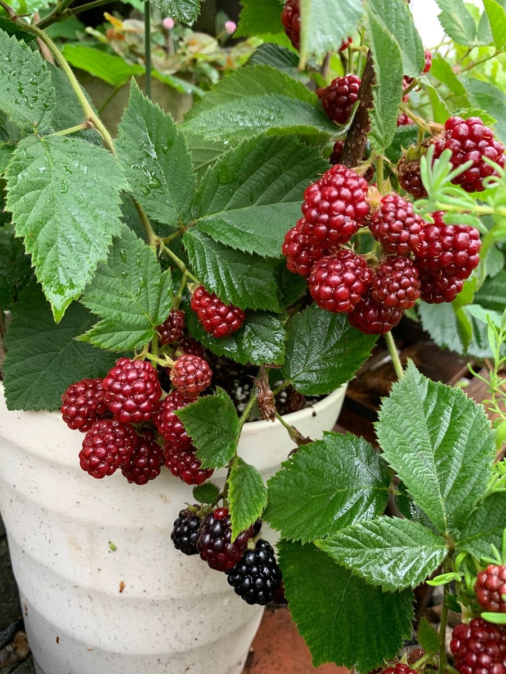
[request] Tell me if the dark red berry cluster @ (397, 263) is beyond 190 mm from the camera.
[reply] yes
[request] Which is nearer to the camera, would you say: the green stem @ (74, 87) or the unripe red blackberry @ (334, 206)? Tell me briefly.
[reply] It's the unripe red blackberry.
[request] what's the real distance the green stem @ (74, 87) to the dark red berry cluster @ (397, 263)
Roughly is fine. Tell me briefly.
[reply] I'd say 145 mm.
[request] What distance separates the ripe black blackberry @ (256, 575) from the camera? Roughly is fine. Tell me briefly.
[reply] Approximately 321 mm.
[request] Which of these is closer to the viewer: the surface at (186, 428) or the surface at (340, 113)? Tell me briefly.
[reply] It's the surface at (186, 428).
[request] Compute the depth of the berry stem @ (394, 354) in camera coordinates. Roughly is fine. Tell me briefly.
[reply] About 335 mm.
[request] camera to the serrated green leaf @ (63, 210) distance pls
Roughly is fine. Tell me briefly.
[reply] Close to 299 mm.
